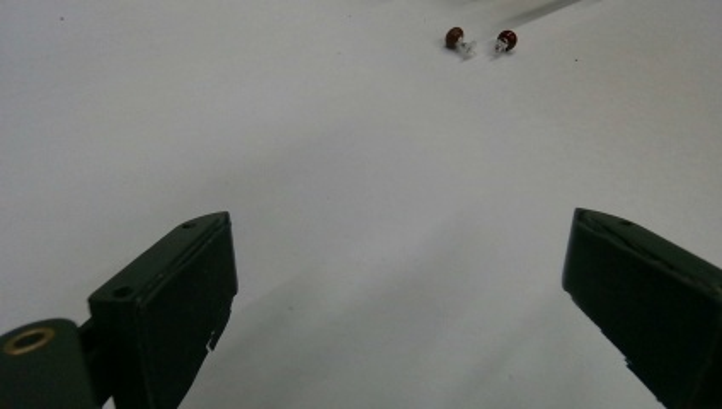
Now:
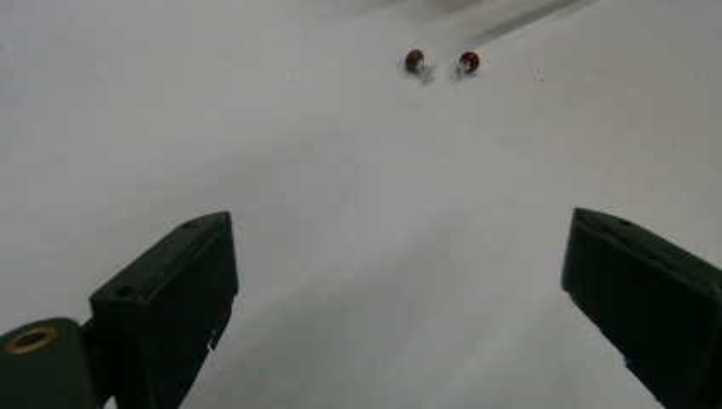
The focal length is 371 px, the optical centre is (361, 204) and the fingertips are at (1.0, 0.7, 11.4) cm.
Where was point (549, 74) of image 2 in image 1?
[584, 53]
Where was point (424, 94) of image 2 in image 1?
[463, 71]
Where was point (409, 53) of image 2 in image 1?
[449, 31]
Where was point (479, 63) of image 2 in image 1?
[516, 41]
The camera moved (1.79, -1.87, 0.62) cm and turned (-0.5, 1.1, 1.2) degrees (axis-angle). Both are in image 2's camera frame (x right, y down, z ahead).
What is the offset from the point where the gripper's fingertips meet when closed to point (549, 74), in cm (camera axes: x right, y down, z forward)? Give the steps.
In image 1: (584, 53)
Lens distortion: small
With the camera's turn undone = (584, 53) rotated by (0.5, -1.1, -1.2) degrees = (572, 46)
Shift in y = 46 - 74 = -28 px
Pixels from centre = 46 - 204 = -158 px
Depth = (focal length · move down - pixels from centre · move ahead) / shift = (371 · (-1.87) - (-158) · 0.62) / (-28) = (-693.77 - (-97.96)) / (-28) = -595.81 / (-28) = 21.3 cm
Right of the camera ≈ 10.9 cm
Down from the camera ≈ -7.6 cm
From the fingertips = (right, down, depth) - fingertips = (10.9, -7.6, 21.3) - (1.0, 0.7, 11.4) = (9.9, -8.3, 9.9) cm
Would the fingertips close on that exact spot? no
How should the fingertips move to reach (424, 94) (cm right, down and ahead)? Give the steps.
In image 1: (463, 71)
Lens distortion: small
With the camera's turn undone = (463, 71) rotated by (0.5, -1.1, -1.2) degrees = (453, 66)
Shift in x = 453 - 424 = 29 px
Pixels from centre = 453 - 361 = 92 px
Depth = (focal length · move right - pixels from centre · move ahead) / shift = (371 · 1.79 - 92 · 0.62) / 29 = (664.09 - 57.04) / 29 = 607.05 / 29 = 20.9 cm
Right of the camera = (x - centre x) · depth / focal length = (424 - 361) · 20.9 / 371 = 3.5 cm
Down from the camera = (y - centre y) · depth / focal length = (94 - 204) · 20.9 / 371 = -6.2 cm
From the fingertips = (right, down, depth) - fingertips = (3.5, -6.2, 20.9) - (1.0, 0.7, 11.4) = (2.5, -6.9, 9.5) cm
Would the fingertips close on that exact spot? no
